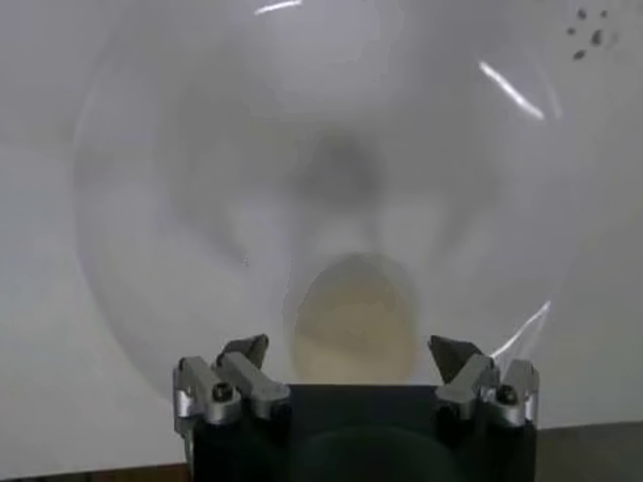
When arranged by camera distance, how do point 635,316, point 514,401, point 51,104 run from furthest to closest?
point 635,316 → point 51,104 → point 514,401

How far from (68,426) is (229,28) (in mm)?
270

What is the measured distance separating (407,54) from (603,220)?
18.5cm

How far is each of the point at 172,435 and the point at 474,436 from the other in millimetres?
212

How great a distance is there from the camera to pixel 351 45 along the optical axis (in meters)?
0.279

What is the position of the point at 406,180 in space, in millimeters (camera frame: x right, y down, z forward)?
(58, -41, 289)

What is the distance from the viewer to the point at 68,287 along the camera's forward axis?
26.9 cm

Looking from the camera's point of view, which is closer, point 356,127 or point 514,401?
point 514,401

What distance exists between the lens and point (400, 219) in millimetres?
290

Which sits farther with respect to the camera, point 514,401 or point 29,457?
point 29,457

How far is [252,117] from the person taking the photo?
276mm

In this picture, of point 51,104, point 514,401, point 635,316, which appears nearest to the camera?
point 514,401

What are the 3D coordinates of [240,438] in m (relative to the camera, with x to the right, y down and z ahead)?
(-0.026, 0.063, 0.137)

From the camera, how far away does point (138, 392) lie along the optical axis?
0.904 feet

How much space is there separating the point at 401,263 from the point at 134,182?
180mm

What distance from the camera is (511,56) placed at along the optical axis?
0.291m

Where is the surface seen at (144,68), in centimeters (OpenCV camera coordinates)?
(-10.9, -10.6, 26.5)

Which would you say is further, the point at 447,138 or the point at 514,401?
the point at 447,138

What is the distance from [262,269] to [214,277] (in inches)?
1.23

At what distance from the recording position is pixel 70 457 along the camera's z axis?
27.2 cm

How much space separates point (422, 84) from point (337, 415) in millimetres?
224

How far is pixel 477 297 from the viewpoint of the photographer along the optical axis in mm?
298

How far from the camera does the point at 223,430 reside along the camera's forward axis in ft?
0.465
